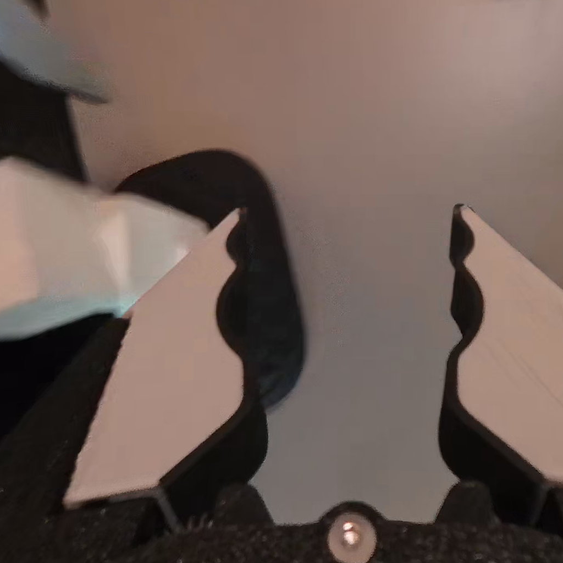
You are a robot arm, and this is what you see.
What is the distance between the camera and the spot at pixel (x=327, y=7)?
Answer: 12.3 inches
please estimate depth for the spot at pixel (x=464, y=200)
Answer: 11.1 inches
If I'm looking through this camera, how far away is the spot at pixel (x=95, y=156)?
Answer: 14.2 inches
What is the distance between the camera and the spot at pixel (x=279, y=397)?
Answer: 12.0 inches
Please give distance of the spot at pixel (x=10, y=73) from the spot at pixel (x=95, y=156).
Answer: 3.0 inches
If I'm looking through this camera, how far away is the spot at pixel (x=545, y=199)?
Answer: 10.5 inches
Order the spot at pixel (x=166, y=248) and the spot at pixel (x=10, y=73) by distance to the camera: which is closest?
Answer: the spot at pixel (x=166, y=248)
